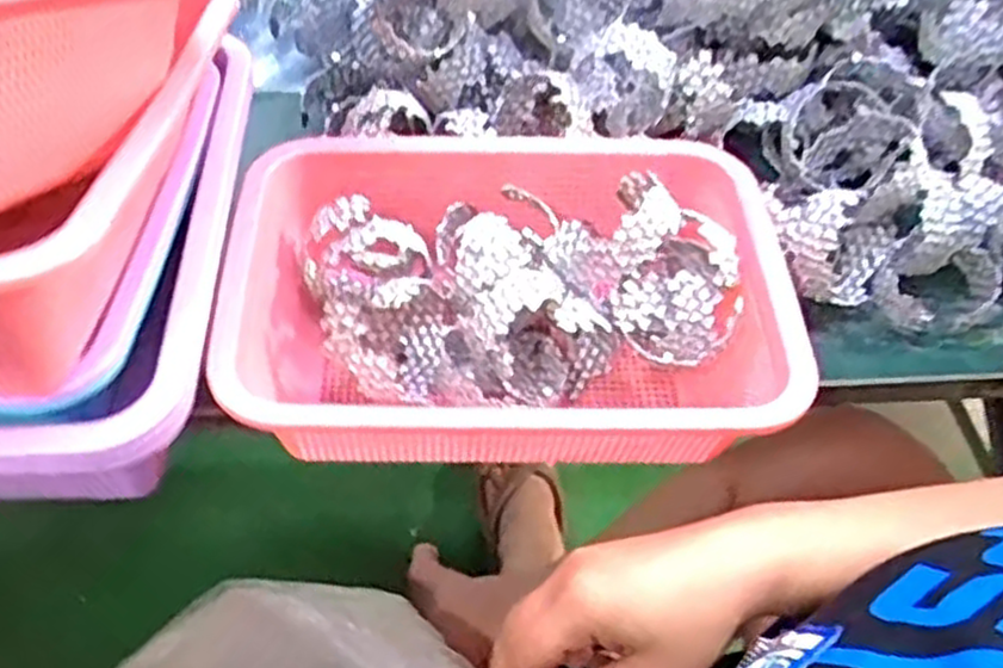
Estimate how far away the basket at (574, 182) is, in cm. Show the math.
Endpoints: (208, 344), (813, 344)
Real span: about 30.9 cm
Span in the image = 813 - 208 = 605 px
Focal length: about 930 px
Distance from the camera = focal length * real span / span in the image = 930 * 30.9 / 605 = 47.5 cm
